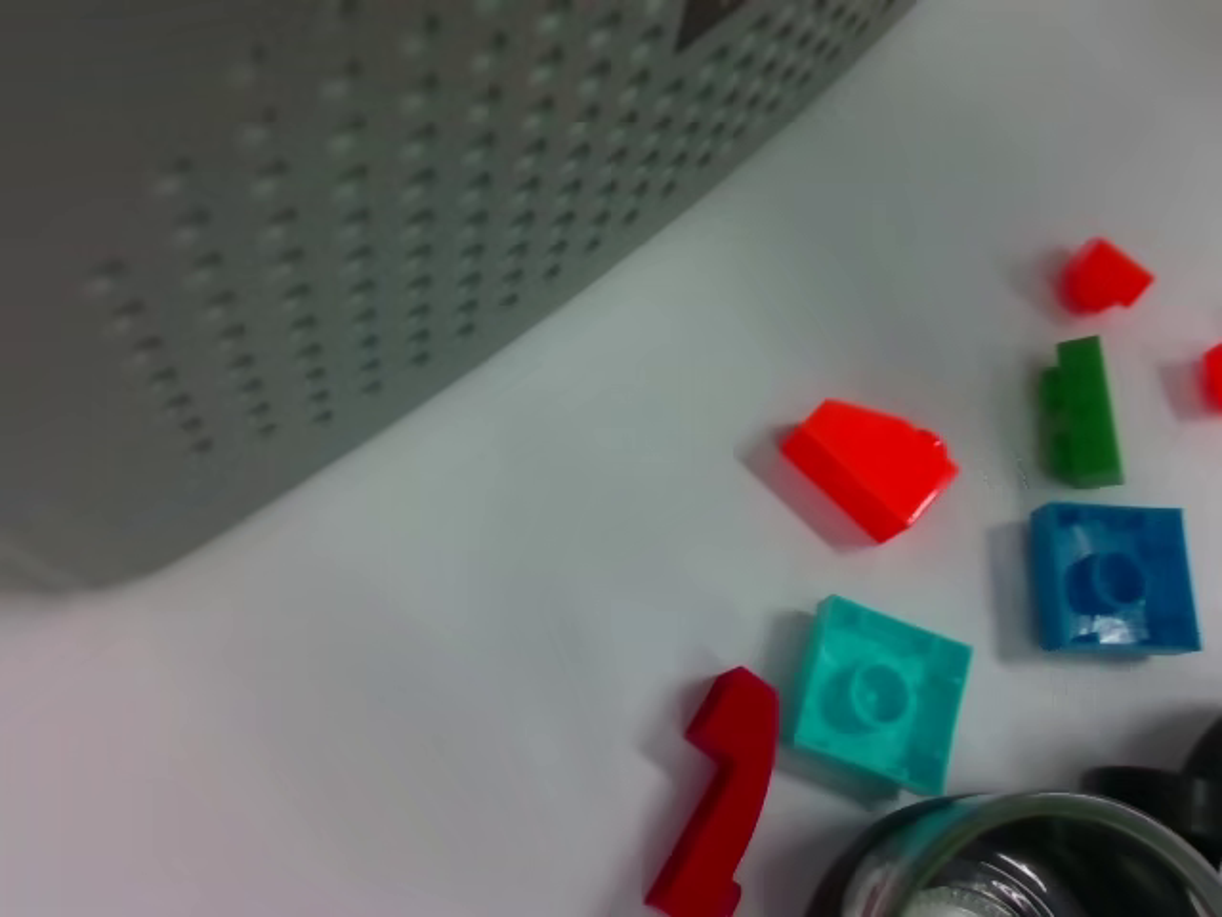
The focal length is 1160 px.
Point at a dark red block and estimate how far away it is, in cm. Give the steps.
Pixel: (881, 467)
Endpoints: (819, 408), (926, 506)
Apparent span = √((926 − 819)² + (506 − 408)²) = 145 px
Actual span ≈ 3.1 cm
Distance = focal length × actual span / apparent span = 1160 × 3.1 / 145 = 24.8 cm
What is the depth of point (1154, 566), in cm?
25.6
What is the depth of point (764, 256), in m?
0.275
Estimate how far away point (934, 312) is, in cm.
27.8
